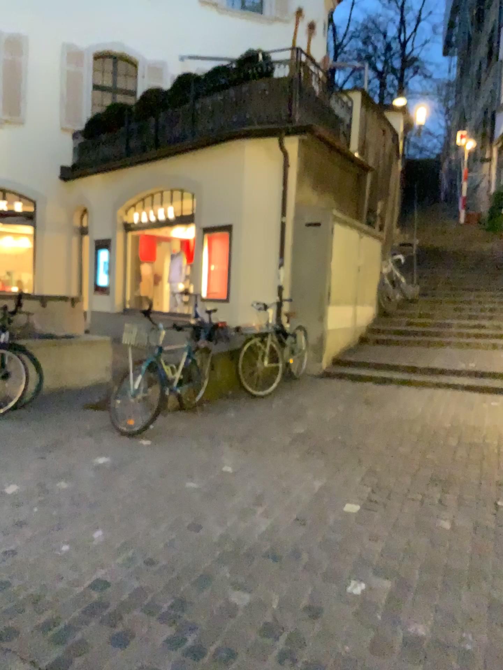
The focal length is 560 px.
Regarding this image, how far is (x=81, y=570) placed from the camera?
8.48ft

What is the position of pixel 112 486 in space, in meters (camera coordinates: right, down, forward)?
(-0.88, 1.01, 3.57)

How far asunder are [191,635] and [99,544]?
85 cm

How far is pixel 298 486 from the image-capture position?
365cm

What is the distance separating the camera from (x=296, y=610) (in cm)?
235

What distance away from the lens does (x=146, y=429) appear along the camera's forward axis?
469cm

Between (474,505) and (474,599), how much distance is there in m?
1.04

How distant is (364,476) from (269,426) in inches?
47.5

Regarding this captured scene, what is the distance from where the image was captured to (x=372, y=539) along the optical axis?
117 inches

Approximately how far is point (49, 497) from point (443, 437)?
3.08m

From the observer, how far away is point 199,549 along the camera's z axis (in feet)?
9.25

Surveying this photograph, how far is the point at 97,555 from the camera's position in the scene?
2.73 metres

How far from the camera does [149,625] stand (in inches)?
87.8

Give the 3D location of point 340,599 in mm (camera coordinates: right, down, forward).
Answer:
(390, 1177, 2426)

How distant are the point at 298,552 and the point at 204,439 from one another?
6.05ft

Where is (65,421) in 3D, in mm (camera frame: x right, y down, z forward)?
(-1619, 821, 4906)

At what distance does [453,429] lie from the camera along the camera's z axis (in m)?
4.82
